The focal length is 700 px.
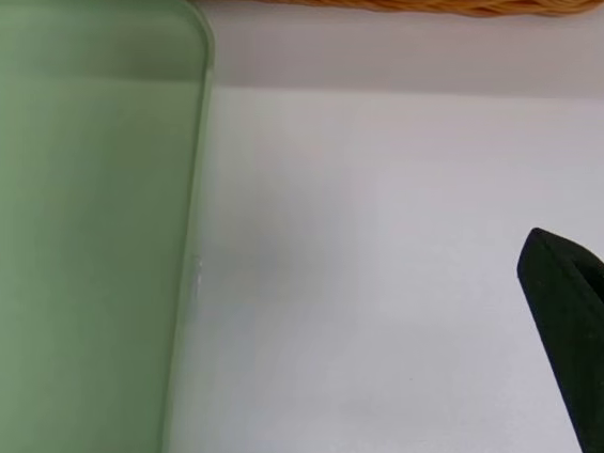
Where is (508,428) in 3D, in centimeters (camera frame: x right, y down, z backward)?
(8.6, 8.7, -30.6)

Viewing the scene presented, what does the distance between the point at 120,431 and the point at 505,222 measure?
7.77 inches

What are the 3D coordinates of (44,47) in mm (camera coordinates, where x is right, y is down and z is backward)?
(-133, -92, -348)

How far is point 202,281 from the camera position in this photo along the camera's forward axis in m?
0.321

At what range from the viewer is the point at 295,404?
307mm

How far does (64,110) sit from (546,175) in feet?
0.754

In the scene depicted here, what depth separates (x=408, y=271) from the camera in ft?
1.058

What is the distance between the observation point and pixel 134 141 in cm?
33.6

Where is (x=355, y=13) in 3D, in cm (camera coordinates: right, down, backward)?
(2.4, -10.3, -35.3)

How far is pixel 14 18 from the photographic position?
1.157 ft

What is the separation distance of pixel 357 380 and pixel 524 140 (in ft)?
0.437

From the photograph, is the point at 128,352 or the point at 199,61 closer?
the point at 128,352

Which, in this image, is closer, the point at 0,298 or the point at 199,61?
the point at 0,298

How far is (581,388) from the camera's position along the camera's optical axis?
0.339 ft

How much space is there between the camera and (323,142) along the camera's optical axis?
1.107ft

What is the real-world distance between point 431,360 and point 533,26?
0.540 feet

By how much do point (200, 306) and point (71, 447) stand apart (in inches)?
3.48

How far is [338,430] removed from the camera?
305 millimetres

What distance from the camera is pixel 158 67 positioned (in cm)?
34.5

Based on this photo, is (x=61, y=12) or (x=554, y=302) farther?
(x=61, y=12)

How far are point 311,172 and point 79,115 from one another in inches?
4.67

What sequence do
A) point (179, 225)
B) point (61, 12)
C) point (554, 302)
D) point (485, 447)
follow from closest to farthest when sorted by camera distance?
point (554, 302) < point (485, 447) < point (179, 225) < point (61, 12)

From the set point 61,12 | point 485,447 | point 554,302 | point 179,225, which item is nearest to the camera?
point 554,302
